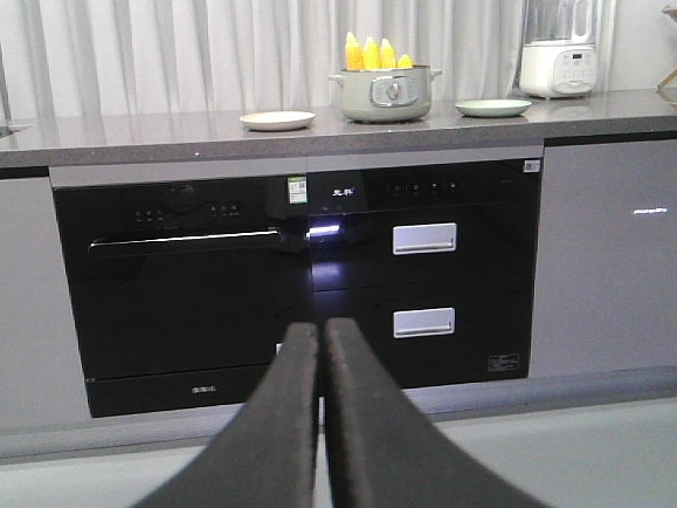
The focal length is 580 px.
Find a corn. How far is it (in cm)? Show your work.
Pixel: (353, 54)
Opposite edges: (354, 34), (354, 69)
Apparent span = 69 - 34 = 35 px
Physical span: about 9.0 cm
Distance from the camera = focal length * physical span / apparent span = 580 * 9.0 / 35 = 149.1 cm
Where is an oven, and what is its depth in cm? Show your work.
Pixel: (193, 273)
Opposite edges: (71, 301), (533, 272)
Apparent span = sqrt((533 - 71)^2 + (301 - 272)^2) = 463 px
Physical span: about 115.9 cm
Distance from the camera = focal length * physical span / apparent span = 580 * 115.9 / 463 = 145.2 cm
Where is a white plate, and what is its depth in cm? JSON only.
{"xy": [281, 121], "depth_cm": 152.6}
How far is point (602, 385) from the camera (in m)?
1.66
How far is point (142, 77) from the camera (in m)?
1.89
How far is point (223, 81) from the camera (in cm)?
191.0
